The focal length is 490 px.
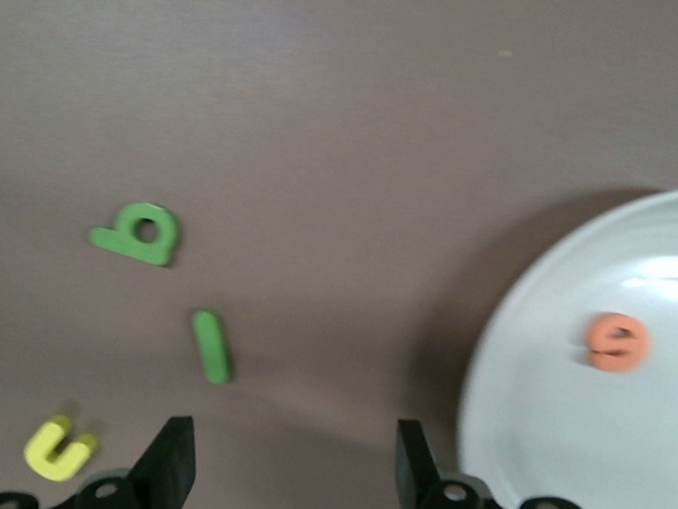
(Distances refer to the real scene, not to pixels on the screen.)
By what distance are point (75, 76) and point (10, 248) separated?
0.078 meters

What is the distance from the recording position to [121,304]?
8.36 inches

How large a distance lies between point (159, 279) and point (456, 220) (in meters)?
0.133

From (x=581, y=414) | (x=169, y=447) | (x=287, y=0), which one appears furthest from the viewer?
(x=581, y=414)

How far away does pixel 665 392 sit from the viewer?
0.226 metres

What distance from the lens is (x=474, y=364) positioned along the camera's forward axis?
0.731 ft

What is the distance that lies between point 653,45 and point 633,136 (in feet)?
0.128

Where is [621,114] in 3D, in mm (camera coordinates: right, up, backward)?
(123, 61, -215)

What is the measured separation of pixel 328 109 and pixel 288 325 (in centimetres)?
9.5

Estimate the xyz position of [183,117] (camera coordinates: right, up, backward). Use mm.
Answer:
(-66, 58, -205)

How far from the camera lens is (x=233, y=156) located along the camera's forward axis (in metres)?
0.208

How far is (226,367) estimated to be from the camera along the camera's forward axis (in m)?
0.213

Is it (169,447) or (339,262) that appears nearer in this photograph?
(169,447)

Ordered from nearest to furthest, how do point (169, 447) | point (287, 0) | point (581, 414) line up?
point (169, 447) → point (287, 0) → point (581, 414)

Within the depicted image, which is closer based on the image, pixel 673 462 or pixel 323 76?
pixel 323 76

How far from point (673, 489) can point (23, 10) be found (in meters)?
0.359

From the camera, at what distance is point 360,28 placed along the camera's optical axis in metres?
0.206

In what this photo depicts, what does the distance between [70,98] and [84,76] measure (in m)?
0.011

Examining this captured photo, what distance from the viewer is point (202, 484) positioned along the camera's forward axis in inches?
8.80

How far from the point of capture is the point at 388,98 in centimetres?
20.9

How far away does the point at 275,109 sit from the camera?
0.207m

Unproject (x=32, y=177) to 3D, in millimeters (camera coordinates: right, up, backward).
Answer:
(-130, 33, -204)
